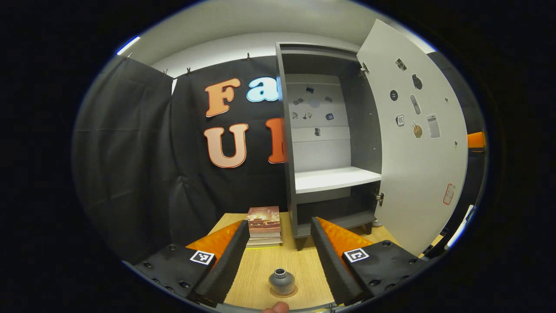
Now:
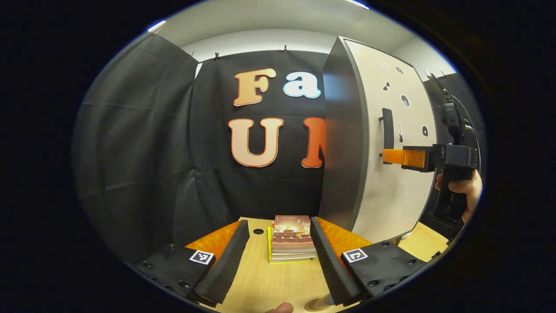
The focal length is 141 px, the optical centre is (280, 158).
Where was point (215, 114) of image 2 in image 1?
[192, 126]
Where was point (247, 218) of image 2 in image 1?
[231, 213]
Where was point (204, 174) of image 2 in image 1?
[190, 179]
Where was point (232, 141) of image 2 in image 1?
[208, 148]
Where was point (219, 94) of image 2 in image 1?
[193, 107]
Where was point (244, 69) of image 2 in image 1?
[213, 82]
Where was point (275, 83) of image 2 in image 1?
[239, 91]
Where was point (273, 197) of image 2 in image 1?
[250, 193]
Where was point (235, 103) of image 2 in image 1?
[207, 115]
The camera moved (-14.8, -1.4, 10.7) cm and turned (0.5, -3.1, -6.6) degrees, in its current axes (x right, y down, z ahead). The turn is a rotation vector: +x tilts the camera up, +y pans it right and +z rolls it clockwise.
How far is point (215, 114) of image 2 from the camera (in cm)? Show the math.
In image 1: (192, 126)
Lens distortion: too large to triangulate
Depth ≈ 80.4 cm
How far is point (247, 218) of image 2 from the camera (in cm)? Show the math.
In image 1: (231, 213)
Lens distortion: too large to triangulate
Depth ≈ 83.9 cm
